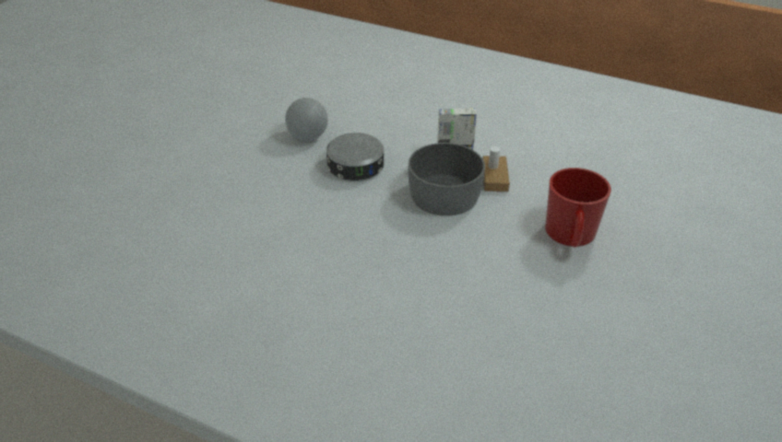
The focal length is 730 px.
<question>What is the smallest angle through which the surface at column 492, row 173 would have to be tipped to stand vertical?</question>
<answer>89°</answer>
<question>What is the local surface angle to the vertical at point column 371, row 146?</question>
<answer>90°</answer>
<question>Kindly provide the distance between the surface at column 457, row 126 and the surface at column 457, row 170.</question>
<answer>7 cm</answer>
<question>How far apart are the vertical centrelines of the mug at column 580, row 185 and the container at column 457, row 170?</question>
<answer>18 cm</answer>
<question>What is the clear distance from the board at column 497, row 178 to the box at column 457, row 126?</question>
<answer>2 cm</answer>
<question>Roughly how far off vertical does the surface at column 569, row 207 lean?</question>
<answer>4°</answer>
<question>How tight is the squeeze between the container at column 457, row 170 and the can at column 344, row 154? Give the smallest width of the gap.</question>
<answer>5 cm</answer>
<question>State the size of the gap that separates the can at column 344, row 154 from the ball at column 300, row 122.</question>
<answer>3 cm</answer>
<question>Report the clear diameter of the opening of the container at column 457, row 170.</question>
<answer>10 cm</answer>
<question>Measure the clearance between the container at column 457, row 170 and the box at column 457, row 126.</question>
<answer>4 cm</answer>
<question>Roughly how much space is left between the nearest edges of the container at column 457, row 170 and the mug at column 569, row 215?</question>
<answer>9 cm</answer>
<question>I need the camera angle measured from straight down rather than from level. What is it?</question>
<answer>50°</answer>
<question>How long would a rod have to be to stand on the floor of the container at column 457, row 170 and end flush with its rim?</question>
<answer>5 cm</answer>
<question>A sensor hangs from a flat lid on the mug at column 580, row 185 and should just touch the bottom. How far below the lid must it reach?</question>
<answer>7 cm</answer>
